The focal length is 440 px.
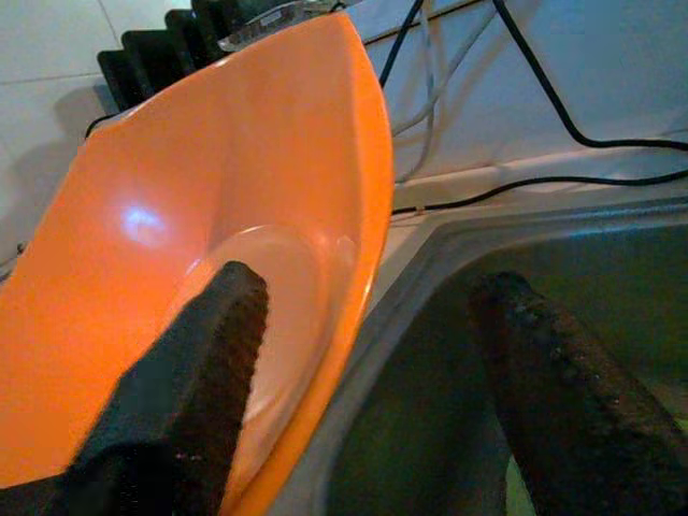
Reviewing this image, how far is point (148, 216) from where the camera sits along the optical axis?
0.220 m

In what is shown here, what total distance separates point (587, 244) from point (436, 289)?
0.133 meters

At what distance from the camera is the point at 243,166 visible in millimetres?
192

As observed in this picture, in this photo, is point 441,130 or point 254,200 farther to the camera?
point 441,130

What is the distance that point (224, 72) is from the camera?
0.595 ft

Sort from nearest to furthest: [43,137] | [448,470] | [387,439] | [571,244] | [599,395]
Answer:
[599,395]
[387,439]
[448,470]
[571,244]
[43,137]

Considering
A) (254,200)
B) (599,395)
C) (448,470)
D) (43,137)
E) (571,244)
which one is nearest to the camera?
(599,395)

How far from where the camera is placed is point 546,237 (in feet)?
1.209

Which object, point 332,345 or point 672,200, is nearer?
point 332,345

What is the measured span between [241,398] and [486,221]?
1.267 ft

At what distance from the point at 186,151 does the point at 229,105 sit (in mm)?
36

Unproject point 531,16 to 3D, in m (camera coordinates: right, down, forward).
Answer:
(0.161, -0.205, 0.365)

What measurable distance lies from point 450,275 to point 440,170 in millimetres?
173

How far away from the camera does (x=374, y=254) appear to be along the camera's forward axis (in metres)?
0.085

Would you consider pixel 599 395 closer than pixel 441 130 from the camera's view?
Yes

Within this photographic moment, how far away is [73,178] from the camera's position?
0.718 feet

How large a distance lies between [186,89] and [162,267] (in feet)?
0.280

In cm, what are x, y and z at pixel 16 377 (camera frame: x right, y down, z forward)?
(-14.0, 5.3, 18.2)

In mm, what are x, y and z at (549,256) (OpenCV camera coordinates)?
(177, 1, 368)

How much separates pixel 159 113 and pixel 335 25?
0.112m

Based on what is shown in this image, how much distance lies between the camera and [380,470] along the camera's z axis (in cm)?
24.6

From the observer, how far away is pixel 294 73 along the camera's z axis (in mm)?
157

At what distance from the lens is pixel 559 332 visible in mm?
70
